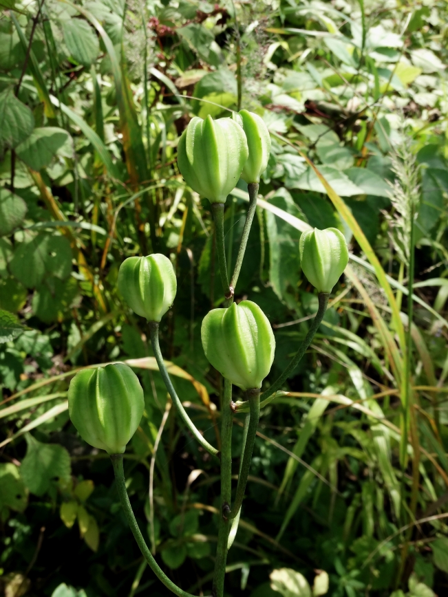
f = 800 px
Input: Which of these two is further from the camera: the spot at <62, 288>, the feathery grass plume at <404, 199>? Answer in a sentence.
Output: Checking the spot at <62, 288> against the feathery grass plume at <404, 199>, the farther from the camera turns out to be the spot at <62, 288>.
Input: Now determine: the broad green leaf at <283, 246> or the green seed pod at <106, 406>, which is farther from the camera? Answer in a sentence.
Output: In this photo, of the broad green leaf at <283, 246> and the green seed pod at <106, 406>, the more distant one is the broad green leaf.
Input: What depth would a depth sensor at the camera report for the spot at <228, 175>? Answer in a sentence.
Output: The estimated depth of the spot at <228, 175> from the camera is 362 mm.
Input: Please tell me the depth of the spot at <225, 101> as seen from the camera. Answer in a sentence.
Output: The camera is separated from the spot at <225, 101> by 603 mm.
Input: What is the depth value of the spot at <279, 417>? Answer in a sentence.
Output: In this image, the depth of the spot at <279, 417> is roughly 691 mm.
